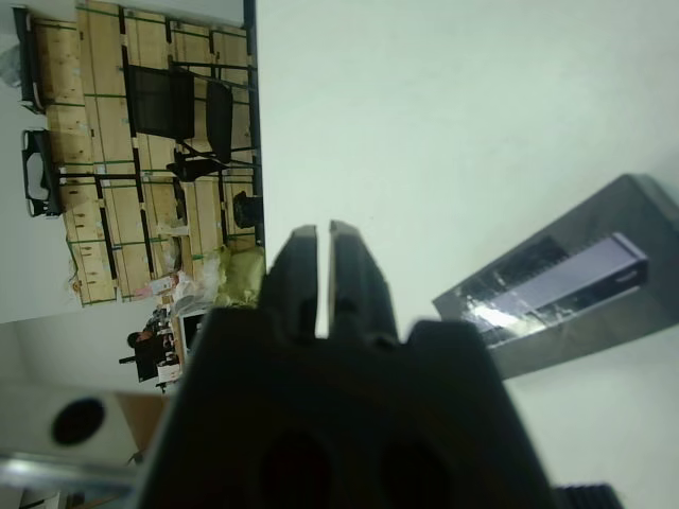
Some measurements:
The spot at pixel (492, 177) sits 0.18 m from the camera.
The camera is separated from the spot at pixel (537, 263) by 0.14 m.
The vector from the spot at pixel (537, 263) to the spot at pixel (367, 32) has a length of 0.22 m.
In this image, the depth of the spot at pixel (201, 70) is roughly 2.28 m.
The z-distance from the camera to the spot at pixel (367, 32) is 0.25 m.
